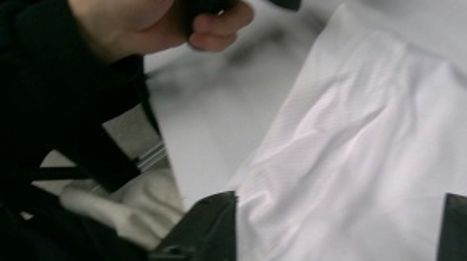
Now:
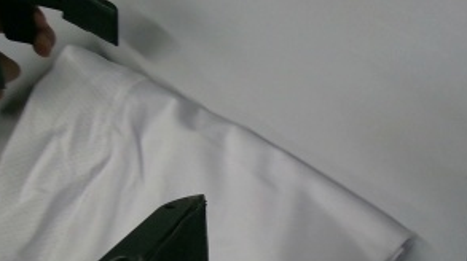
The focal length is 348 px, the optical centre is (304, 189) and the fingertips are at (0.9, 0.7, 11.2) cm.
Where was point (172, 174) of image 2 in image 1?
[450, 128]
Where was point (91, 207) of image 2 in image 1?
[364, 150]
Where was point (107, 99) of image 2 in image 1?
[387, 53]
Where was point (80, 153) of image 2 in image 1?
[356, 101]
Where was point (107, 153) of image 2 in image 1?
[383, 103]
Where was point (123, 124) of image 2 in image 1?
[402, 78]
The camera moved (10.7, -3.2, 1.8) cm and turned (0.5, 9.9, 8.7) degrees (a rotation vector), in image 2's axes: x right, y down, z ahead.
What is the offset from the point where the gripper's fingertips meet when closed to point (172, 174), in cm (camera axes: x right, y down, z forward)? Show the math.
In image 1: (450, 128)
Lens distortion: small
Corrected for the turn = (450, 128) rotated by (-0.5, -9.9, -8.7) degrees = (374, 118)
Parallax in x = 374 - 172 = 202 px
Pixels from centre = 374 - 304 = 70 px
Depth = (focal length * move right - pixels from centre * move ahead) / parallax = (348 * 10.7 - 70 * 1.8) / 202 = (3723.6 - 126) / 202 = 3597.6 / 202 = 17.8 cm
Right of the camera = (x - centre x) * depth / focal length = (172 - 304) * 17.8 / 348 = -6.8 cm
Down from the camera = (y - centre y) * depth / focal length = (174 - 189) * 17.8 / 348 = -0.8 cm
Offset = (right, down, depth) - fingertips = (-6.8, -0.8, 17.8) - (0.9, 0.7, 11.2) = (-7.7, -1.5, 6.6) cm
Would closing now pinch that exact spot? no
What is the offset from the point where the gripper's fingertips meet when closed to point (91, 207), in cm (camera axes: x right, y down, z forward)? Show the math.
In image 1: (364, 150)
Lens distortion: small
Corrected for the turn = (364, 150) rotated by (-0.5, -9.9, -8.7) degrees = (297, 150)
Parallax in x = 297 - 91 = 206 px
Pixels from centre = 297 - 304 = -7 px
Depth = (focal length * move right - pixels from centre * move ahead) / parallax = (348 * 10.7 - (-7) * 1.8) / 206 = (3723.6 - (-12.6)) / 206 = 3736.2 / 206 = 18.1 cm
Right of the camera = (x - centre x) * depth / focal length = (91 - 304) * 18.1 / 348 = -11.1 cm
Down from the camera = (y - centre y) * depth / focal length = (207 - 189) * 18.1 / 348 = 0.9 cm
Offset = (right, down, depth) - fingertips = (-11.1, 0.9, 18.1) - (0.9, 0.7, 11.2) = (-12.0, 0.2, 6.9) cm
Would closing now pinch that exact spot? no
